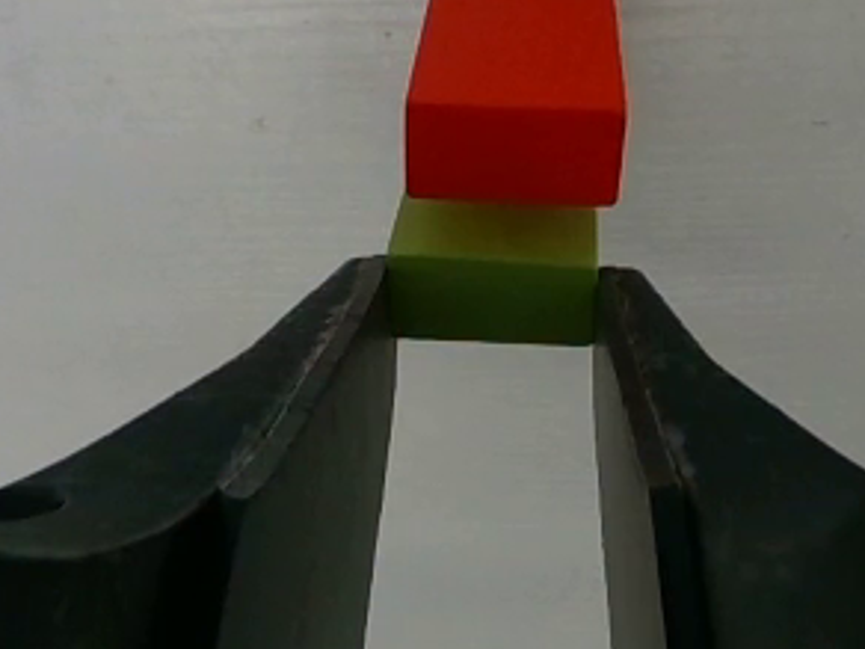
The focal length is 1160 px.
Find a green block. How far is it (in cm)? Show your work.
Location: (493, 268)
Opposite edges: (389, 268), (596, 277)
Apparent span = √((596 - 389)² + (277 - 268)²) = 207 px
Actual span ≈ 2.4 cm
Depth = focal length · actual span / apparent span = 1160 · 2.4 / 207 = 13.4 cm
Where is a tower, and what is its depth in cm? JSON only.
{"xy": [516, 69], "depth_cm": 13.1}
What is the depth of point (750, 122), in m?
0.210
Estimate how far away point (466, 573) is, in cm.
28.0
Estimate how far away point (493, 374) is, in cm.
24.5
